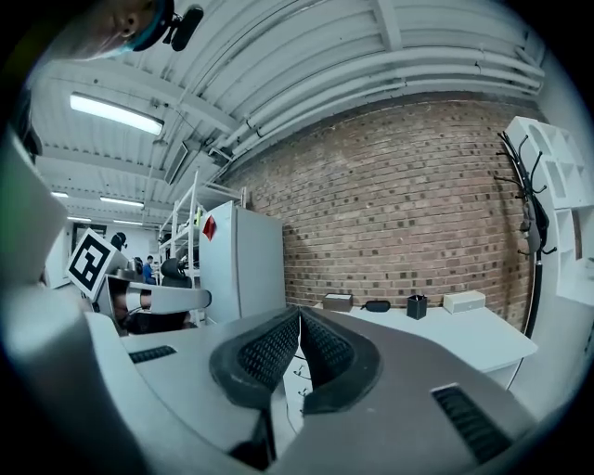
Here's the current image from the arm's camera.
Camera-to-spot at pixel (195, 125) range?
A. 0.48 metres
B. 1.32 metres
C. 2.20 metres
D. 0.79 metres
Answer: B
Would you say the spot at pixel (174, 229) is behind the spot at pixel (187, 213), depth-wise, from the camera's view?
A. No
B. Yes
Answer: A
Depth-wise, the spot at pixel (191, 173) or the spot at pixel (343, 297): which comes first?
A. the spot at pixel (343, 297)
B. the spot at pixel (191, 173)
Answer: A
